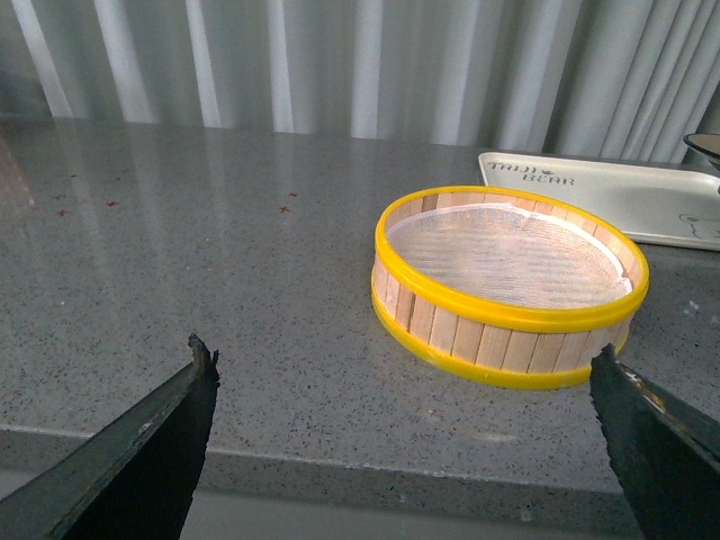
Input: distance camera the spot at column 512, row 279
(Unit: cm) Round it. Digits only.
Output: 39
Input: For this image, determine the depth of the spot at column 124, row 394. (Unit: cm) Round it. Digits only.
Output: 30
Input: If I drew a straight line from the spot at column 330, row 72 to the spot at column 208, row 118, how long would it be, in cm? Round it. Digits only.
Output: 24
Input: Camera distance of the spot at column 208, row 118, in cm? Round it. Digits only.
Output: 84
